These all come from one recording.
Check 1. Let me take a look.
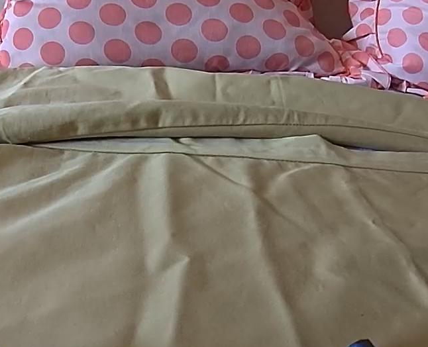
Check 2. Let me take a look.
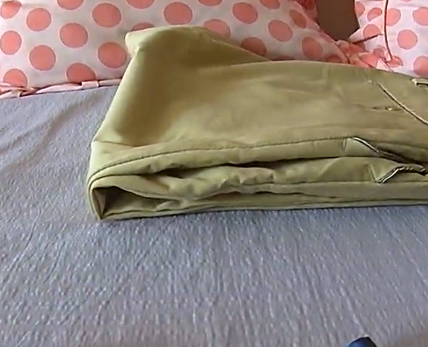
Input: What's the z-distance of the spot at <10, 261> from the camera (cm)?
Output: 14.5
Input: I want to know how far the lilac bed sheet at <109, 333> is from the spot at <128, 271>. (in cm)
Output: 3.1
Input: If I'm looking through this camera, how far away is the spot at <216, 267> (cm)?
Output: 15.1
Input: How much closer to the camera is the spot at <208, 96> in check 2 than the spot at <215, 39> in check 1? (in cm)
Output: 15.6
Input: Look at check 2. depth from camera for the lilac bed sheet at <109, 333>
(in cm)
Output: 11.6
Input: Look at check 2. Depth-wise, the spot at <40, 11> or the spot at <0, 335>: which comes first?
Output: spot at <0, 335>
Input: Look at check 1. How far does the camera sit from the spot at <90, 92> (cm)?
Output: 35.5
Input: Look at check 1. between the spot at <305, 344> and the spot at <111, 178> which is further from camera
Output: spot at <111, 178>
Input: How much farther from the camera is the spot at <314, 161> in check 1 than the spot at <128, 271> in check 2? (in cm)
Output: 9.8
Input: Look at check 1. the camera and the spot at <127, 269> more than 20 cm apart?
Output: Nope
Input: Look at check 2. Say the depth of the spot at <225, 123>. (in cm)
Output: 24.2
